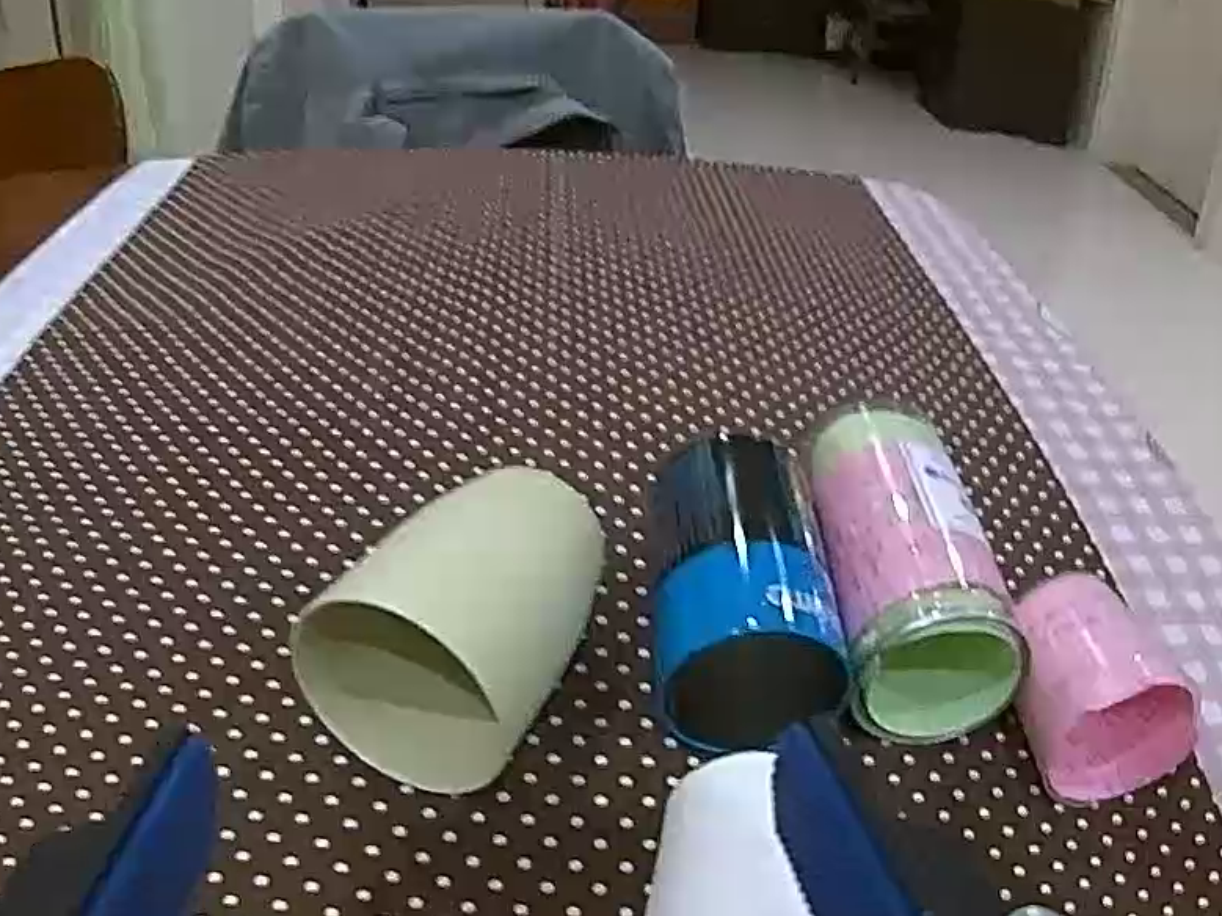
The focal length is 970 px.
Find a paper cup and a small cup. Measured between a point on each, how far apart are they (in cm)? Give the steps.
Paper cup: at (468, 626), depth ~ 28.0 cm
Small cup: at (1105, 703), depth ~ 27.1 cm
Difference in the image plane ~ 21.5 cm
Depth difference = 28.0 - 27.1 = 0.9 cm
Distance = sqrt(difference in the image plane**2 + depth difference**2) = sqrt(21.5**2 + 0.9**2) = 21.5 cm
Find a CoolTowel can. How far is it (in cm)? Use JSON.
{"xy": [938, 654], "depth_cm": 31.3}
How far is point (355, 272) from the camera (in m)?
0.631
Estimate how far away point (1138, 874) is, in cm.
26.7
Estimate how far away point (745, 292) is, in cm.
60.5
